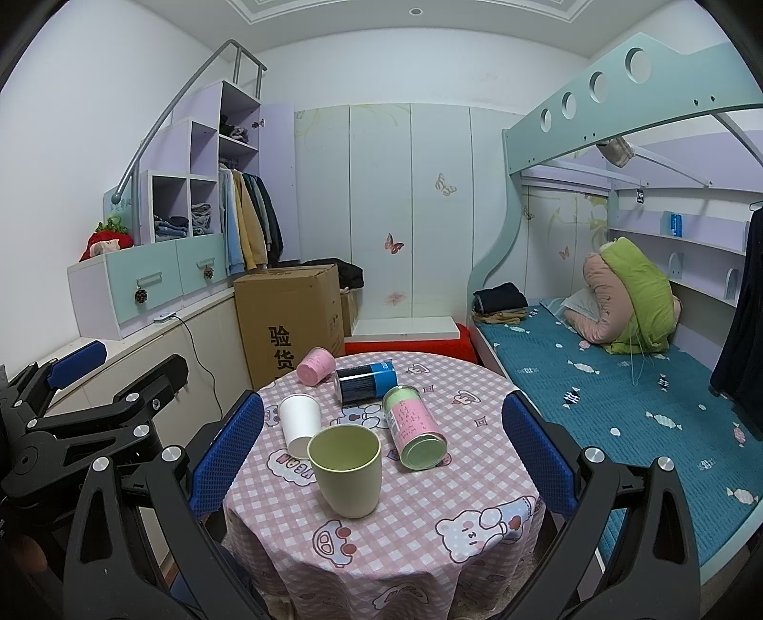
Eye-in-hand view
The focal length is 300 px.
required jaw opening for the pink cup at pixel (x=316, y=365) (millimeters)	65
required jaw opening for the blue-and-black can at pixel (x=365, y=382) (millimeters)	70
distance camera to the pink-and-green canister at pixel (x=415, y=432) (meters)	0.365
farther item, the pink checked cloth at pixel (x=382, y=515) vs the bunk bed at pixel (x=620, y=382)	bunk bed
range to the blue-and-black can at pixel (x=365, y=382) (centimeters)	52.6
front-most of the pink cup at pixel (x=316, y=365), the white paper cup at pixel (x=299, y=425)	white paper cup
